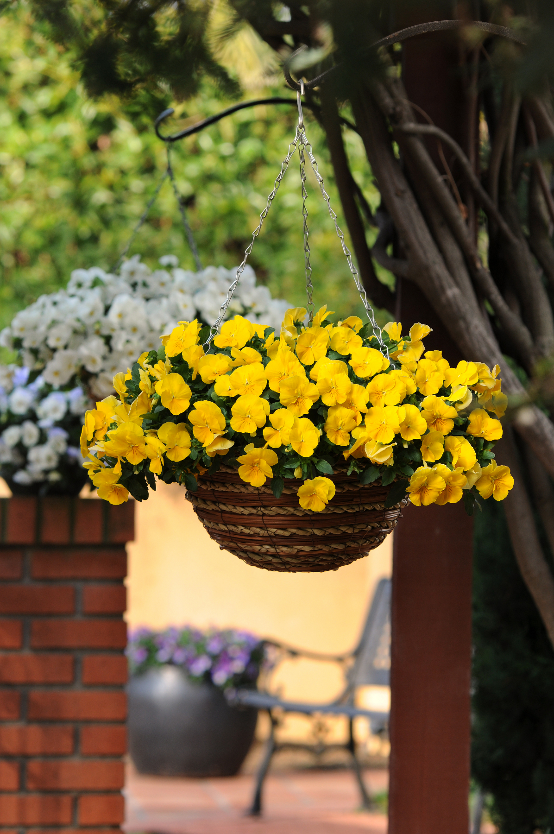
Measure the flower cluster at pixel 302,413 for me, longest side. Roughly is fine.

~0.6 meters

